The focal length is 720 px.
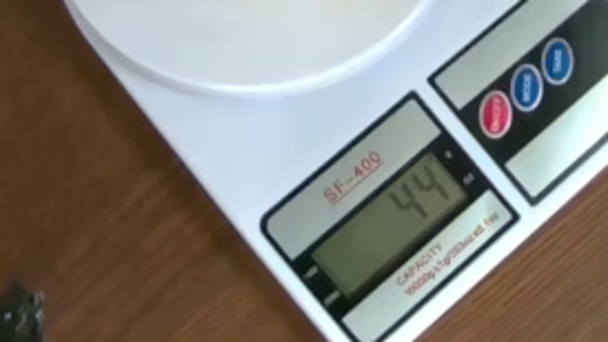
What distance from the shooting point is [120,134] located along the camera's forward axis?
0.272m

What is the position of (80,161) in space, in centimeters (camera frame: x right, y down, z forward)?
(-7.9, -0.4, 27.2)

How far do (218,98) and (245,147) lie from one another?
19 mm

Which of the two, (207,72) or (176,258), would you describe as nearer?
(207,72)

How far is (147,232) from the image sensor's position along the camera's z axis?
0.266 meters

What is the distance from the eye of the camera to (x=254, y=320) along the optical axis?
0.259 m

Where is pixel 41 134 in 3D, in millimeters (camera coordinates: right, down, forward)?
(-95, -14, 275)

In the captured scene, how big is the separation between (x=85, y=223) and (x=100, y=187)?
13 millimetres

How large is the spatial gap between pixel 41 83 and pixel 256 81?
0.092 meters

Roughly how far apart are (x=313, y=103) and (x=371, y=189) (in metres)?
0.034

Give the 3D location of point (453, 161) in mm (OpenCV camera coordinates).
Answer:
(50, -3, 239)

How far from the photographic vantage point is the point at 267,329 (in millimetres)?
258

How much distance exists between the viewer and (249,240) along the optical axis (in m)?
0.241

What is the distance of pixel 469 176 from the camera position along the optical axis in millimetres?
239

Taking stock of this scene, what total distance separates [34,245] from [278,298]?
0.088m

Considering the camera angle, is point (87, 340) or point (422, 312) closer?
point (422, 312)

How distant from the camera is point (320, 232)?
23.9 centimetres

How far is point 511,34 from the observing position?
0.239 m

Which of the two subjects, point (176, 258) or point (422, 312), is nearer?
point (422, 312)

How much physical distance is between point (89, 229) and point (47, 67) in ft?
0.206

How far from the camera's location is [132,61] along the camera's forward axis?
240mm
